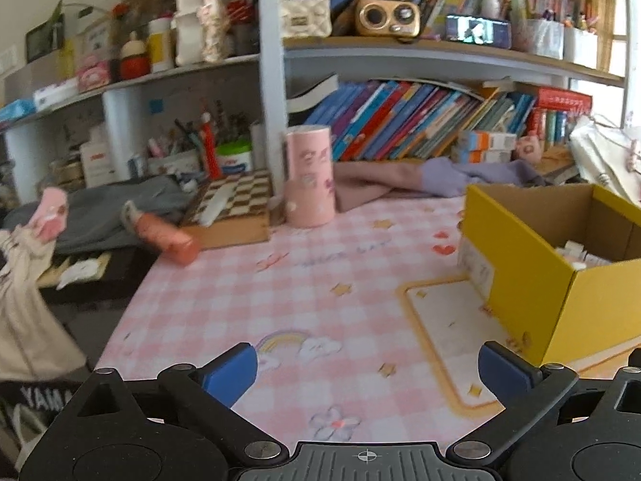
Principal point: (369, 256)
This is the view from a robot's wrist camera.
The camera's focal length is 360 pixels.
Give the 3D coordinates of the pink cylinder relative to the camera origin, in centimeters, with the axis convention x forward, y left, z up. (55.3, 9.4, 10.0)
